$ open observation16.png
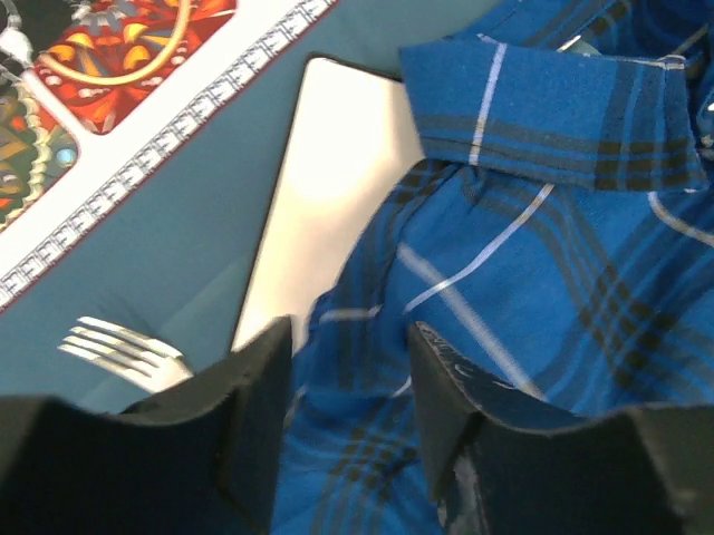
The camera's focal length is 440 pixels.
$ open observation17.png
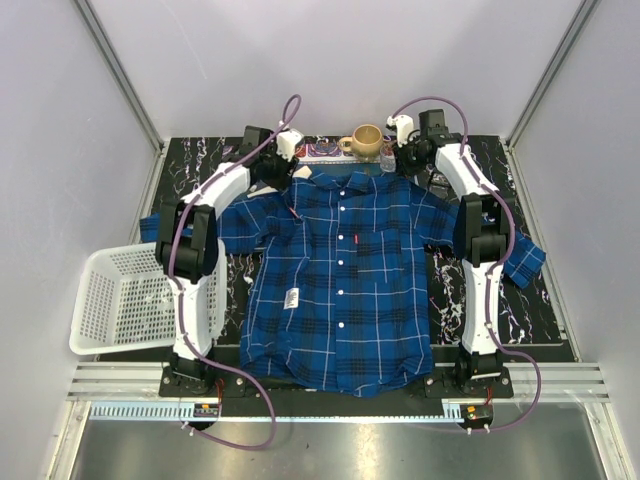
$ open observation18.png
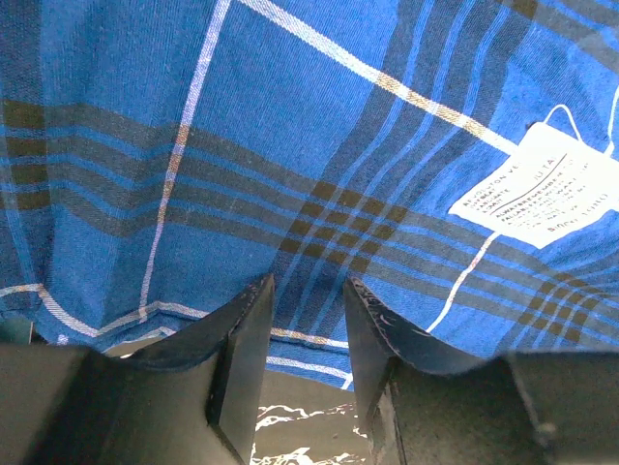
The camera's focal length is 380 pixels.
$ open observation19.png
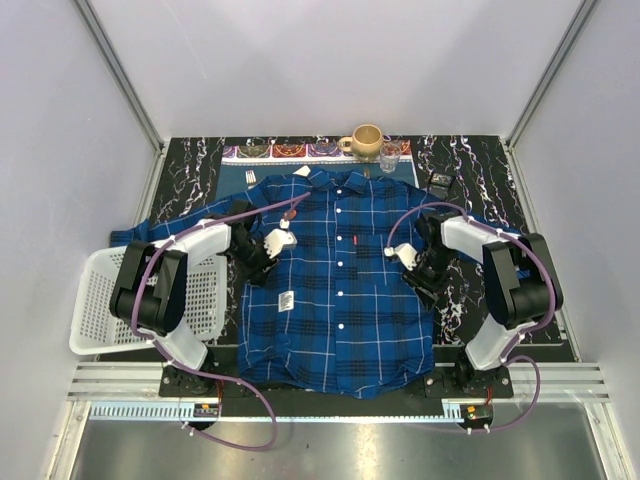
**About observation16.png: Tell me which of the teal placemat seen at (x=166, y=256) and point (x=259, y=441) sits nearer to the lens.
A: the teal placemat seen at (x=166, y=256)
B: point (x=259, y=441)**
B

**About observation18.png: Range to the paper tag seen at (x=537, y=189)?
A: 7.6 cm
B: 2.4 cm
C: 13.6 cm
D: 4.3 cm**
C

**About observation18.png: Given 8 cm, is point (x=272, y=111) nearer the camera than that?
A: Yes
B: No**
B

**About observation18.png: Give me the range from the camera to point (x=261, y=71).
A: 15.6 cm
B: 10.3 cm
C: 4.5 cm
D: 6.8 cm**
B

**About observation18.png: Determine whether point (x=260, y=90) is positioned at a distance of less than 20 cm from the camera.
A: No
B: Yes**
B

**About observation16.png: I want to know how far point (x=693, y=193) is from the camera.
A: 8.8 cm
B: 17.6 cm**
B

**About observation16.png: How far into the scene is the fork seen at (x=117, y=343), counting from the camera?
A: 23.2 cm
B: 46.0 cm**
A

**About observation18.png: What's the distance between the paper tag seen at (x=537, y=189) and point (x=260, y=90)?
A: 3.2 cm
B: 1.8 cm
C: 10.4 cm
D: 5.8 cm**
C

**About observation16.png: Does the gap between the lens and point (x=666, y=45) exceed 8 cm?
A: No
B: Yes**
B

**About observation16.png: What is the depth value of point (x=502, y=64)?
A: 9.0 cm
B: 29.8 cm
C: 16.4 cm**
C

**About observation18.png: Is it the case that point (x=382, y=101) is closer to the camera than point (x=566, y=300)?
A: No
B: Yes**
B

